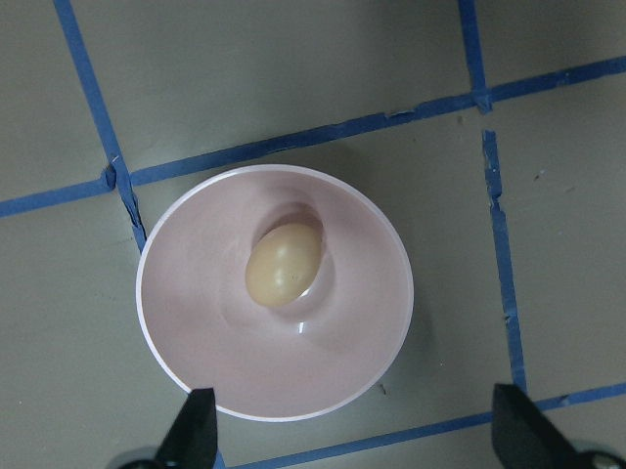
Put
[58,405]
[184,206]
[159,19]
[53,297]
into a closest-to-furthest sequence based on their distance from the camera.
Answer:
[184,206]
[159,19]
[53,297]
[58,405]

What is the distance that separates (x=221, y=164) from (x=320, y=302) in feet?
0.371

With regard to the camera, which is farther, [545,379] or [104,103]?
[545,379]

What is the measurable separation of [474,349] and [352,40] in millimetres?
231

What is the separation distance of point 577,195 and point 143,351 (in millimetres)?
322

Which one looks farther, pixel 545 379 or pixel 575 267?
pixel 545 379

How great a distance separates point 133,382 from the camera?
33.4 cm

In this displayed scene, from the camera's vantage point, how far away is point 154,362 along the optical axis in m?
0.330

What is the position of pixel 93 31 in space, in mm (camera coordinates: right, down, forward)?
(-134, -124, 273)

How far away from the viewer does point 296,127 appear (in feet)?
0.954

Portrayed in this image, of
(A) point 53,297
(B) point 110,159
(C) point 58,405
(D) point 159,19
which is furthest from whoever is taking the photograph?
(C) point 58,405

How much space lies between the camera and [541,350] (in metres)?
0.336

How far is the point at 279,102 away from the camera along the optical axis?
28.7cm

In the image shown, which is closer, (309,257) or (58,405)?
(309,257)

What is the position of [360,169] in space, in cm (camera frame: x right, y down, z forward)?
(3.0, -4.4, 29.9)

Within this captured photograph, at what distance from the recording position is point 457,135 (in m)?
0.294

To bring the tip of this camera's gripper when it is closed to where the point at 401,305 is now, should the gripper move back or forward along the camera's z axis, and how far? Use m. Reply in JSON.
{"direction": "forward", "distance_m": 0.086}

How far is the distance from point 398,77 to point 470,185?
0.280ft

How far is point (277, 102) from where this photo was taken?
0.286 metres

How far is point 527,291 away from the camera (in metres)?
0.324

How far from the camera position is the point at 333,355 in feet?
0.931

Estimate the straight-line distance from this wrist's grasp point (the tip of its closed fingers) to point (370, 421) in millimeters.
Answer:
208

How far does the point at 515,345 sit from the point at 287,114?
9.19 inches

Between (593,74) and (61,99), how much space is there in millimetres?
335

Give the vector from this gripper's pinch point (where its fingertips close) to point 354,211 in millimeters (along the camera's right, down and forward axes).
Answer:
(9, -71, 91)

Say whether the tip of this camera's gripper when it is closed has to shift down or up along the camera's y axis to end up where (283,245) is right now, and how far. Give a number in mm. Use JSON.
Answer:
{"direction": "up", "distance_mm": 52}

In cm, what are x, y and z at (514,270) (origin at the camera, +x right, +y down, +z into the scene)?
(14.0, 2.4, 31.9)
